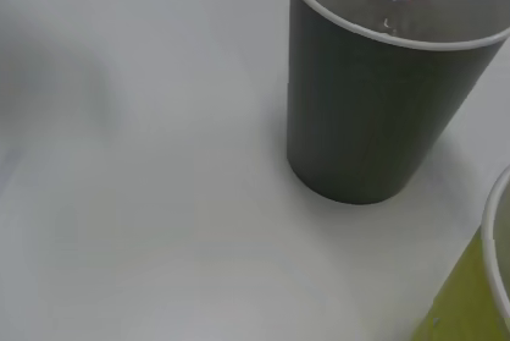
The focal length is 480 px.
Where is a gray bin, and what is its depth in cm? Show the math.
Pixel: (380, 116)
Endpoints: (288, 55), (495, 55)
Size in pixels = 495 − 288 = 207 px
Real size ≈ 17.6 cm
Distance = focal length × real size / size in pixels = 480 × 17.6 / 207 = 40.8 cm
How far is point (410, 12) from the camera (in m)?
0.499
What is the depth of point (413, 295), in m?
0.491
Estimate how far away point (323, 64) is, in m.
0.399
